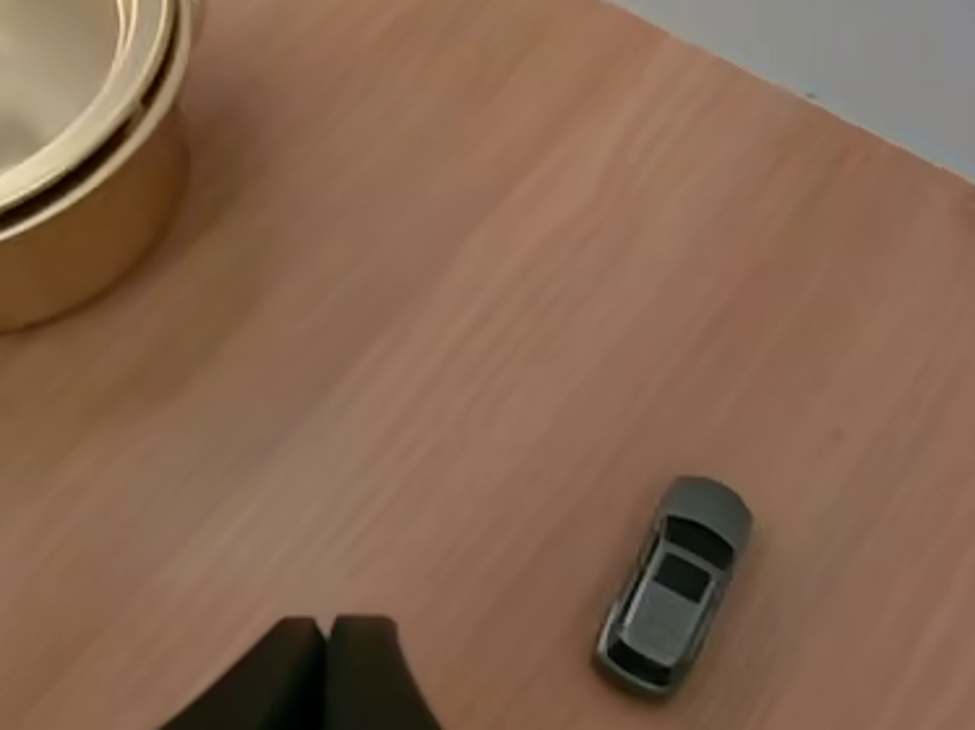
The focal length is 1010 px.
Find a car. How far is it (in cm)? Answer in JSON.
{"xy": [658, 621], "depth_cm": 27.0}
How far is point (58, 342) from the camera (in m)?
0.341
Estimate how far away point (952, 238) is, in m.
0.353
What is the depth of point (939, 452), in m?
0.315
